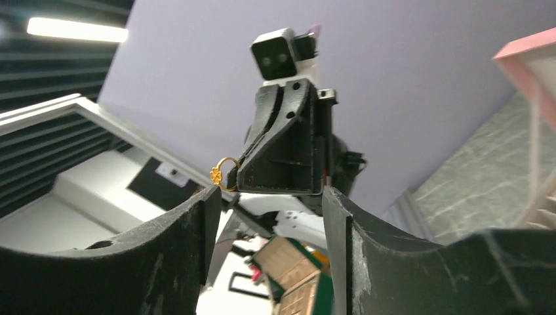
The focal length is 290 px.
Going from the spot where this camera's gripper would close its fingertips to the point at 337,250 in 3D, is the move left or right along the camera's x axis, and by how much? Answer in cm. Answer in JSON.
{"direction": "right", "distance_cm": 2.6}

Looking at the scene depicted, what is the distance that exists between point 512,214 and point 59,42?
288.1 centimetres

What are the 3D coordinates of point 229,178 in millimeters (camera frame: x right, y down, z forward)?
(-35, 14, 184)

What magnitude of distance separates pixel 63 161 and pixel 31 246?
0.889 metres

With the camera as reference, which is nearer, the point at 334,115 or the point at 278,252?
the point at 334,115

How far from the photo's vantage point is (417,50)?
0.646 meters

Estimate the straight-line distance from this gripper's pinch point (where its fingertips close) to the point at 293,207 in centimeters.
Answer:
31.8

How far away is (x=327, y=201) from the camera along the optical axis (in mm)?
126

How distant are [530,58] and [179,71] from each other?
699mm

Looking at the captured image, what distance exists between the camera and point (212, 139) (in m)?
0.804

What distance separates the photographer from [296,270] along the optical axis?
93.4 cm

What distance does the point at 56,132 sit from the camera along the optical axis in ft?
8.963

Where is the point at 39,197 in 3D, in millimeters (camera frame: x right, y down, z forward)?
(-2574, 440, 2973)

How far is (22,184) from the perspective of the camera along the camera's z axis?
2.646 meters

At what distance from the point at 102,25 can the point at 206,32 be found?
7.906 ft

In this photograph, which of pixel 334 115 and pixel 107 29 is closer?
pixel 334 115

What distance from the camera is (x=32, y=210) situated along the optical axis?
2.853 meters

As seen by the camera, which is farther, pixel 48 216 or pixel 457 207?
pixel 48 216

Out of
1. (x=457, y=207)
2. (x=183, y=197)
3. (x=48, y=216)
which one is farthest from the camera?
(x=48, y=216)

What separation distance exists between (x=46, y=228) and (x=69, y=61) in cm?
167.3

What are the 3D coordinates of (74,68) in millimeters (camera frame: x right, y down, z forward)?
(-1825, -765, 2460)

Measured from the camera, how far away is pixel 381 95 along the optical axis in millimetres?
697

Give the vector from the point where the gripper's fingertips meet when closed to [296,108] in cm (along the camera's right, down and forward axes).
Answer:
(1.7, -5.7, 8.2)

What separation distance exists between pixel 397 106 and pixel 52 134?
125.51 inches

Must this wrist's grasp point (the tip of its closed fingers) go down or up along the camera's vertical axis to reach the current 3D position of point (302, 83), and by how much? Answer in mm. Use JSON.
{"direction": "up", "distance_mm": 81}

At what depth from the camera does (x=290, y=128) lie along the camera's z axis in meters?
0.240

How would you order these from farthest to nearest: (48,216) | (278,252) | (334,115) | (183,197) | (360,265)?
(48,216) > (183,197) > (278,252) > (334,115) > (360,265)
